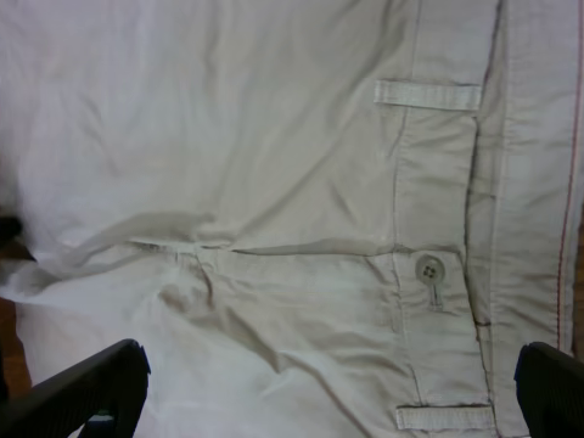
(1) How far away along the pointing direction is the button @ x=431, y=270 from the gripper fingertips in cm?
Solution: Approximately 12.7 centimetres.
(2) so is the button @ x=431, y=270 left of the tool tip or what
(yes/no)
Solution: No.
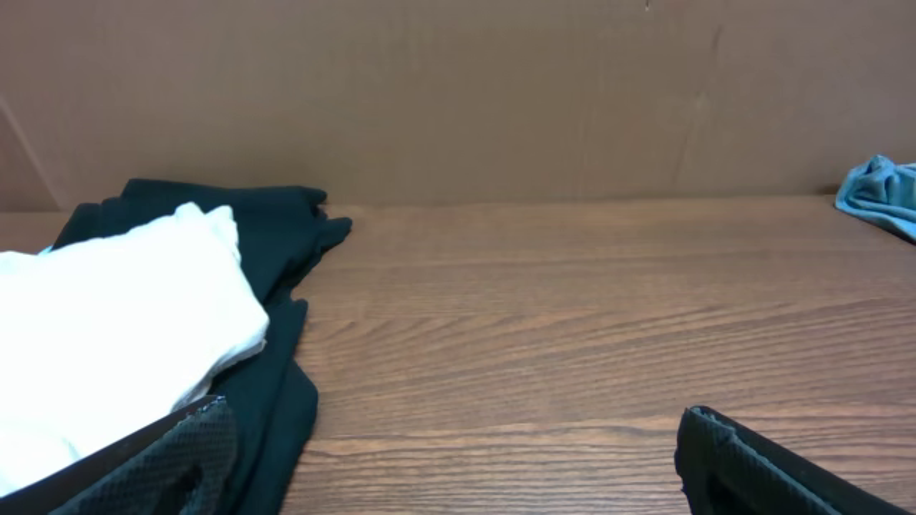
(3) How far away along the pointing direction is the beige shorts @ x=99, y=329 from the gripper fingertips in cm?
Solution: Approximately 19.4 centimetres.
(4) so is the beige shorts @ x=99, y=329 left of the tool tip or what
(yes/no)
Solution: Yes.
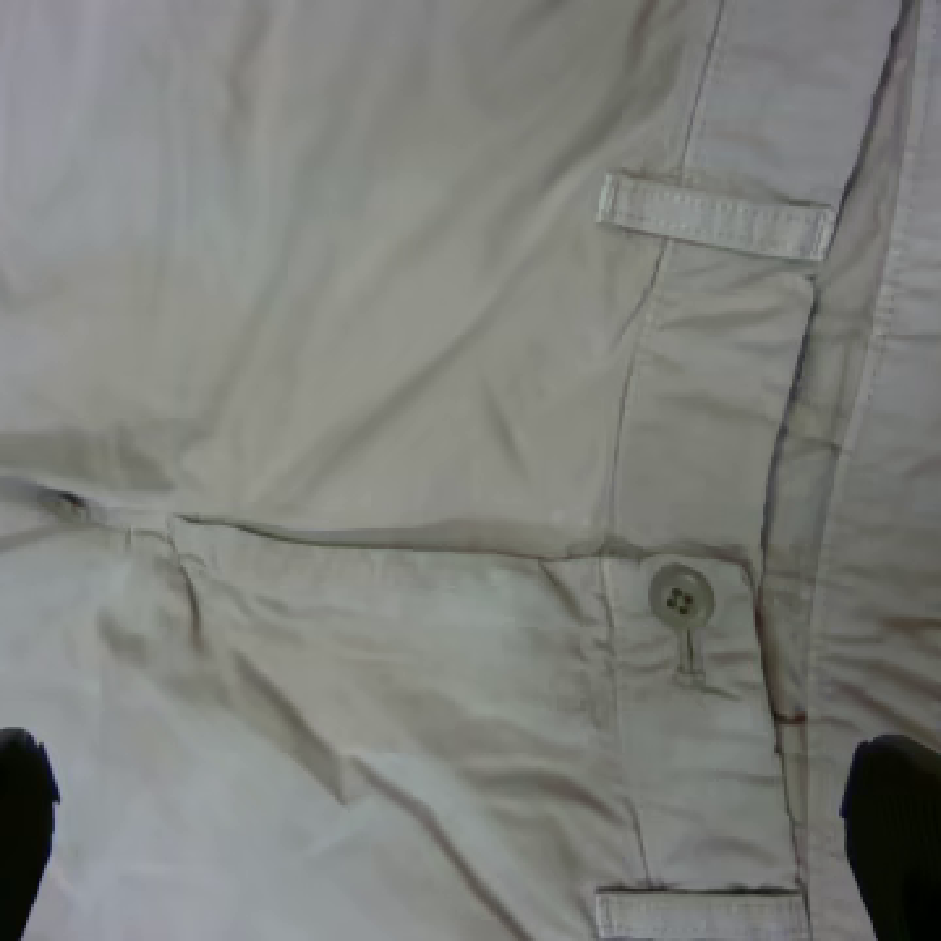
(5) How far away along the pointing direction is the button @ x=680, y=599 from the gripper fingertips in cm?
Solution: Approximately 12.5 centimetres.
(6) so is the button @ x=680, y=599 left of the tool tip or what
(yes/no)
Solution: No.
